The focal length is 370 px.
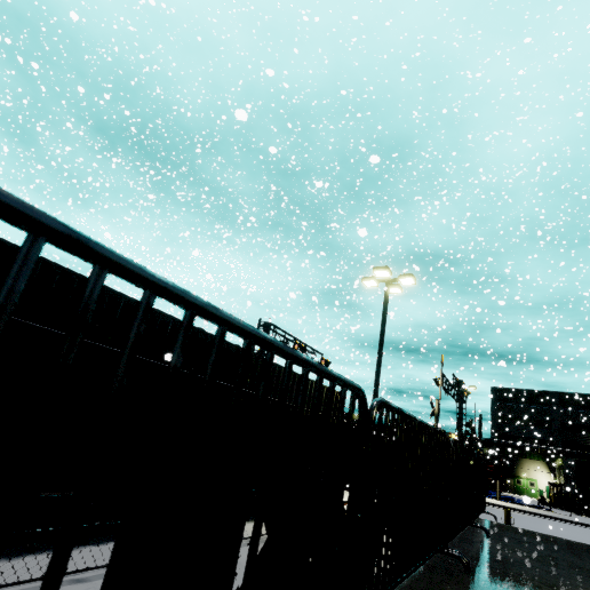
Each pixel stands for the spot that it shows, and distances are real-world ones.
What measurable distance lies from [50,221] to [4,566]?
21.4ft

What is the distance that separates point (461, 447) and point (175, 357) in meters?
3.80

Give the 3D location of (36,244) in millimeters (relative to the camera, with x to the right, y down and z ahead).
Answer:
(-348, -65, 517)

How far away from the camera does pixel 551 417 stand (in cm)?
5036

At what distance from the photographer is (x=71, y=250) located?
56 cm

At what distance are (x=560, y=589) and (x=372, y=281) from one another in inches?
591

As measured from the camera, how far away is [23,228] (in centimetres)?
51

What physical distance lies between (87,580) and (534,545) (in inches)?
234

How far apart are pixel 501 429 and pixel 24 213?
64.7 meters

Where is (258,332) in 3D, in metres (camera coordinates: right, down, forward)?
(-0.09, 0.10, 0.90)

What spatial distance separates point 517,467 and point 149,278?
2526 inches

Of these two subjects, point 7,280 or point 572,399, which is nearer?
point 7,280

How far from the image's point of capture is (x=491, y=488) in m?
43.9

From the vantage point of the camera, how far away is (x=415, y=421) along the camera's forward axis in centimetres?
208

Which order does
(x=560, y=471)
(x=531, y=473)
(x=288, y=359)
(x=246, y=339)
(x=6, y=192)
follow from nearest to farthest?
(x=6, y=192)
(x=246, y=339)
(x=288, y=359)
(x=560, y=471)
(x=531, y=473)

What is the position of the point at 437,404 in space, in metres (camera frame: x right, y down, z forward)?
(7.02, 5.46, 17.34)

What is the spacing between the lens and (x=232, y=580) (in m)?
1.52

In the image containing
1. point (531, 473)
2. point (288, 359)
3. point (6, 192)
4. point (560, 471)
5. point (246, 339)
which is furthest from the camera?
point (531, 473)

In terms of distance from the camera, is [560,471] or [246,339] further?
[560,471]

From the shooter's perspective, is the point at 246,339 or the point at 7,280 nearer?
the point at 7,280

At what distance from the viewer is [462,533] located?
420cm

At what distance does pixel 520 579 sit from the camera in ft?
8.85

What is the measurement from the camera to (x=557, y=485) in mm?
38399
